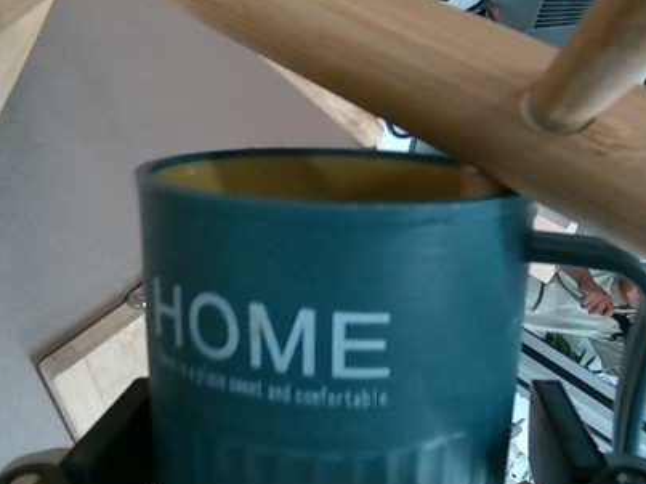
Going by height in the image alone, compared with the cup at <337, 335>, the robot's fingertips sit lower.
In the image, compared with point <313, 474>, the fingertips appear higher.
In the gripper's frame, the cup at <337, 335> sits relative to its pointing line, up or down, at 4.5 cm up.
